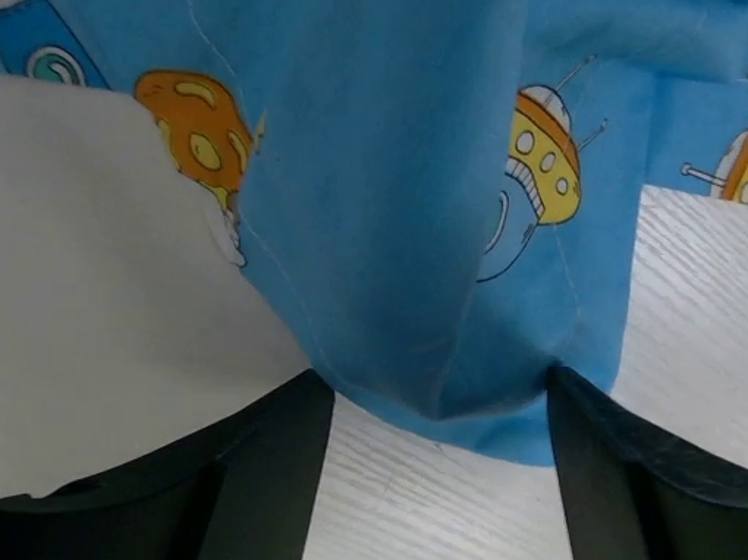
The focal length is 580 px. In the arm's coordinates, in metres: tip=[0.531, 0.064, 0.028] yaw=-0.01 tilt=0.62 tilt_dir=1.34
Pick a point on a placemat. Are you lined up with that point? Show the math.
Placemat: at (409, 219)
Where the gripper would land if lowered straight down: (433, 378)
Error right in the picture ≈ -0.006 m
Error up in the picture ≈ 0.044 m
Picture right, in the arm's axes = (cos(yaw), sin(yaw)) = (cos(-0.01), sin(-0.01)) = (1.000, -0.010)
Picture up, in the arm's axes = (-sin(yaw), cos(yaw)) = (0.010, 1.000)
Move = error right * picture right + error up * picture up = -0.006 * (1.000, -0.010) + 0.044 * (0.010, 1.000) = (-0.006, 0.044) m
Goal = tip + move = (0.531, 0.064) + (-0.006, 0.044) = (0.525, 0.108) m
Length of the move = sqrt((-0.006)^2 + 0.044^2) = 0.044 m
Lined up (within 0.02 m)? 0.044 >= 0.02, so no
